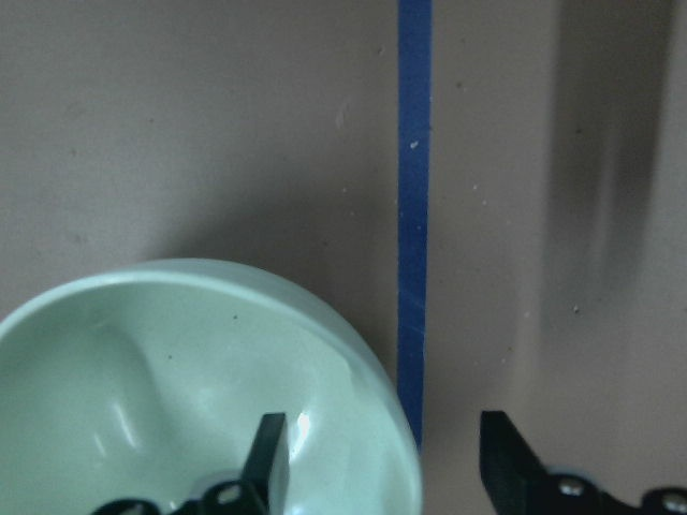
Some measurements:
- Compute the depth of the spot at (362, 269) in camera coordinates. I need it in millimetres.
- It's roughly 176 millimetres from the lens.
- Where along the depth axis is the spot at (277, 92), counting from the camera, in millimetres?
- It's 158 millimetres away.
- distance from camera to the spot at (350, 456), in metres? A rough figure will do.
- About 0.18 metres.
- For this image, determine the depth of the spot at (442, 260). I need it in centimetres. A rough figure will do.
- I'd say 17 centimetres.
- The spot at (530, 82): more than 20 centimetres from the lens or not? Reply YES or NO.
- NO
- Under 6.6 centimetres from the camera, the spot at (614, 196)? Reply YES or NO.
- NO
